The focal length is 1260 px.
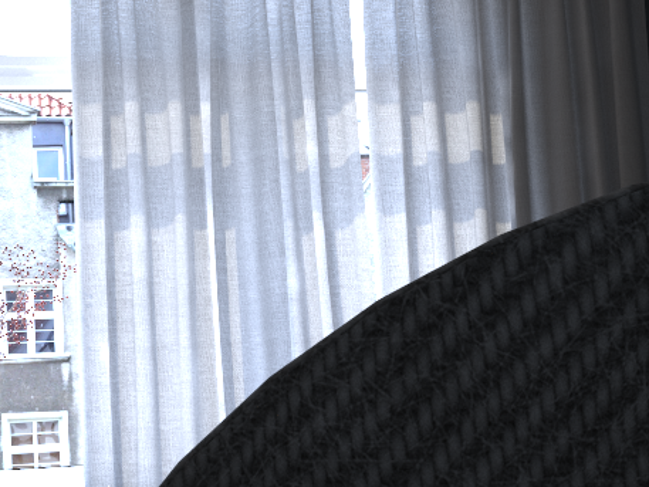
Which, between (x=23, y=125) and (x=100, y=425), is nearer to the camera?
(x=100, y=425)

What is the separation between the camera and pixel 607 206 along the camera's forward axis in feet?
1.15

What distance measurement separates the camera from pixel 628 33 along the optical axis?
162 inches

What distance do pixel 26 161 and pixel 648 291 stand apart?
13.5 ft

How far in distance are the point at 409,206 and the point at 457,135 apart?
0.92ft

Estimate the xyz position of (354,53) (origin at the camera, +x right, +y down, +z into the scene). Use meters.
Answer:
(0.11, -0.66, 4.48)

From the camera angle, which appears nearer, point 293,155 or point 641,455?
point 641,455

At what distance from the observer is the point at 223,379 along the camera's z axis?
3.77 m

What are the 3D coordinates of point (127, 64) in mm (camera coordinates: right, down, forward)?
(-589, -535, 4000)

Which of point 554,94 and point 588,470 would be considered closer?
point 588,470

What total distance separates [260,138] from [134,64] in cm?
44

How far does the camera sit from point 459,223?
3936mm

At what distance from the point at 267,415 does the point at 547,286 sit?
89 millimetres

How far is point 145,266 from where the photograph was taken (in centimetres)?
387

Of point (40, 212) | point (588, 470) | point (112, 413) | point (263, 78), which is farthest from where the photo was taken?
point (40, 212)

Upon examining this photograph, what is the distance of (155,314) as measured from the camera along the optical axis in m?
3.80

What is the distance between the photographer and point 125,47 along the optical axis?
4.01 m

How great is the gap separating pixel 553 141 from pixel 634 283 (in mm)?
3775

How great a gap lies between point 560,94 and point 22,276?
1.76m

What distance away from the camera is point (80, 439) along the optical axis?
413 cm

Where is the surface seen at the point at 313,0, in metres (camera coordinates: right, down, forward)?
(-0.03, -0.75, 4.04)

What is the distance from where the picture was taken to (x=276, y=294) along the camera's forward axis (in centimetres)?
382

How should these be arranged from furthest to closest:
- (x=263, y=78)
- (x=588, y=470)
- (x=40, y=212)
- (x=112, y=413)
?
(x=40, y=212)
(x=263, y=78)
(x=112, y=413)
(x=588, y=470)
